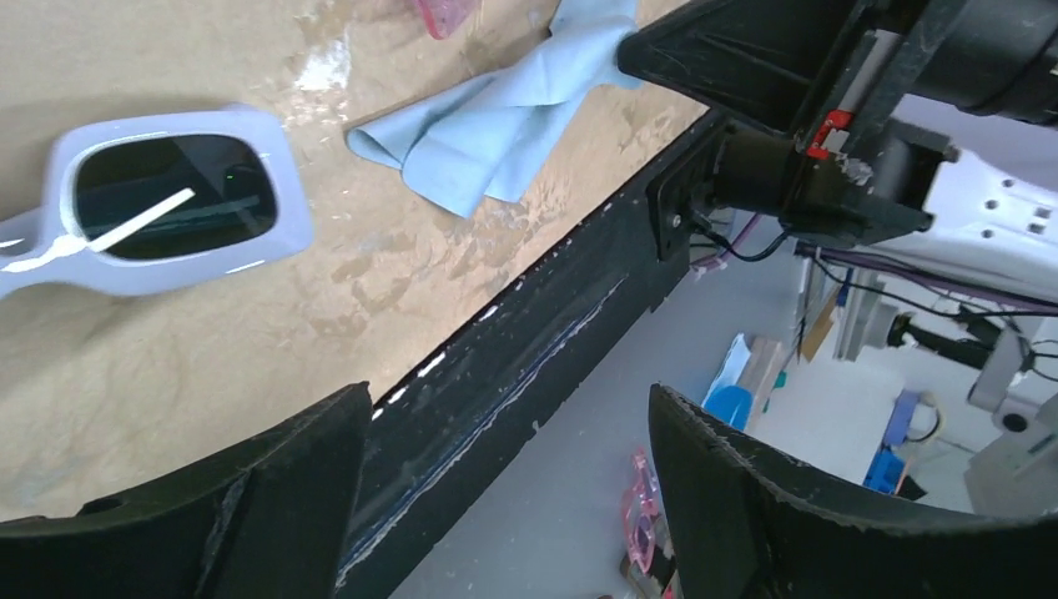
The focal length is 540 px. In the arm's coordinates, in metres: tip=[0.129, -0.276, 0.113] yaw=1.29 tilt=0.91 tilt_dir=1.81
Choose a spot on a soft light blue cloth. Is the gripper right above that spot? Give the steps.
Soft light blue cloth: pixel (468, 142)
Going straight down, the gripper lands at: (314, 287)
Gap right in the image ≈ 0.073 m
Gap up in the image ≈ 0.049 m
Image right, in the arm's axes = (cos(yaw), sin(yaw)) = (cos(1.29), sin(1.29)) = (0.277, 0.961)
Image up, in the arm's axes = (-sin(yaw), cos(yaw)) = (-0.961, 0.277)
Move = gap right * image right + gap up * image up = 0.073 * (0.277, 0.961) + 0.049 * (-0.961, 0.277) = (-0.027, 0.084) m
New position = tip + move = (0.129, -0.276) + (-0.027, 0.084) = (0.102, -0.192) m
Length of the move = sqrt((-0.027)^2 + 0.084^2) = 0.088 m
Lined up (within 0.02 m)? 0.088 >= 0.02, so no
